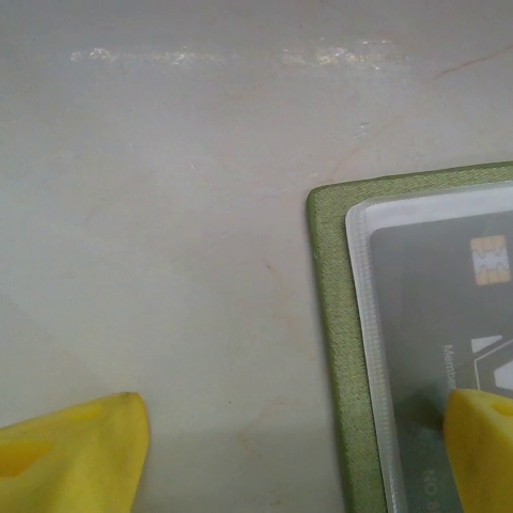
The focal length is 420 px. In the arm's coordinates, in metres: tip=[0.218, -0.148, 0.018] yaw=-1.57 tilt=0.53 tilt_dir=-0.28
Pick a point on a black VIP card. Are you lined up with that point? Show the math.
Black VIP card: at (500, 310)
Going straight down, the gripper lands at: (291, 407)
Offset right in the picture ≈ 0.051 m
Offset up in the picture ≈ 0.021 m
Picture right, in the arm's axes = (cos(yaw), sin(yaw)) = (cos(-1.57), sin(-1.57)) = (0.001, -1.000)
Picture up, in the arm's axes = (-sin(yaw), cos(yaw)) = (1.000, 0.001)
Move = offset right × picture right + offset up × picture up = 0.051 × (0.001, -1.000) + 0.021 × (1.000, 0.001) = (0.021, -0.051) m
New position = tip + move = (0.218, -0.148) + (0.021, -0.051) = (0.239, -0.199) m
Length of the move = √(0.021² + (-0.051)²) = 0.055 m
Lined up (within 0.02 m)? 0.055 ≥ 0.02, so no
